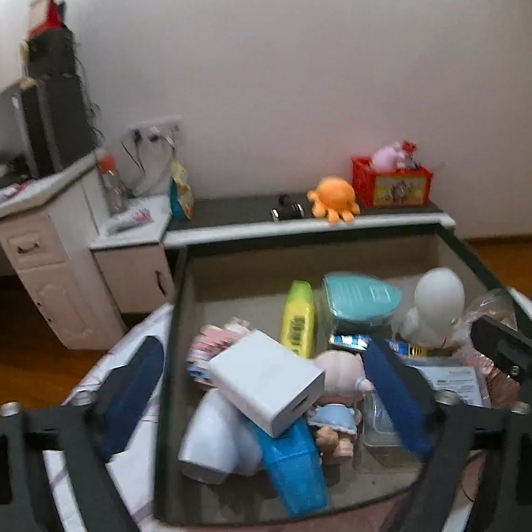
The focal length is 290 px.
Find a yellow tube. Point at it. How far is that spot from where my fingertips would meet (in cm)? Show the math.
Where the fingertips would meet: pixel (261, 335), depth ≈ 13.1 cm
Yellow tube: pixel (298, 318), depth ≈ 22.8 cm
Forward = object depth − fingertip depth = 22.8 − 13.1 = 9.7 cm
Right of the fingertips ≈ 2.9 cm
Down from the fingertips ≈ 1.2 cm
Total distance = √(forward² + right² + down²) = √(9.7² + 2.9² + 1.2²) = 10.2 cm
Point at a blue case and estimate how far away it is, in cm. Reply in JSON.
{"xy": [296, 466], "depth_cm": 10.4}
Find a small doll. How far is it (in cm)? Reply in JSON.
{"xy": [339, 382], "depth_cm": 15.7}
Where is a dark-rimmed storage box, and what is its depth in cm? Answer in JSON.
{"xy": [180, 308], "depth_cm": 21.9}
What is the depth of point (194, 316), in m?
0.255
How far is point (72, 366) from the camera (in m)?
0.996
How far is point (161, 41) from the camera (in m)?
0.852
